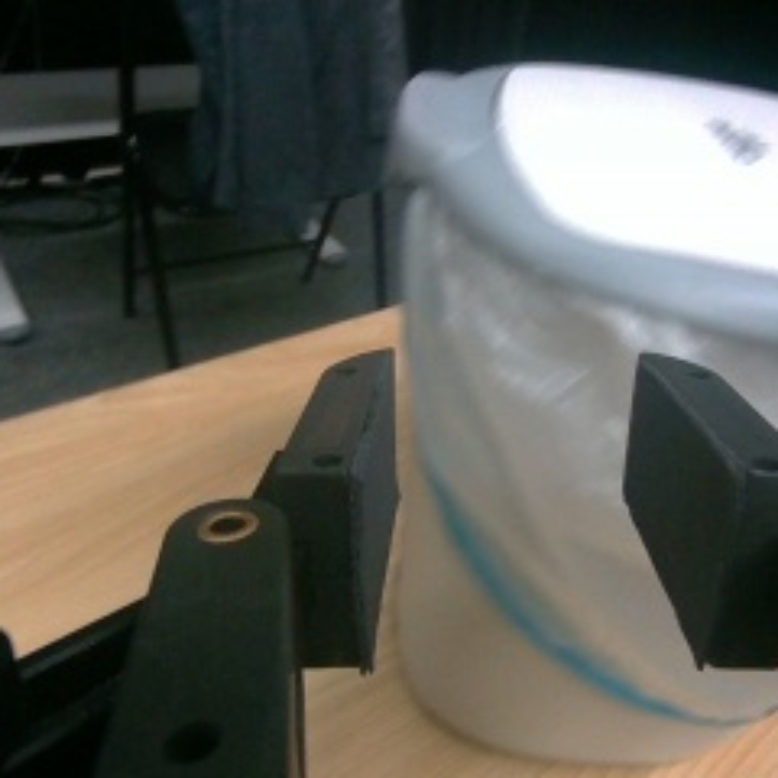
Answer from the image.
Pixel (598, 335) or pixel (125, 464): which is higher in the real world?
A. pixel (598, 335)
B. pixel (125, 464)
A
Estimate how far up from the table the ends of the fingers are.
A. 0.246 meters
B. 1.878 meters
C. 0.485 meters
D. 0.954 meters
A
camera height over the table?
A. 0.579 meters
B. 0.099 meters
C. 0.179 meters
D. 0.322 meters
D
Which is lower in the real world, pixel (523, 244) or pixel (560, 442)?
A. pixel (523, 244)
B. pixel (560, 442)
B
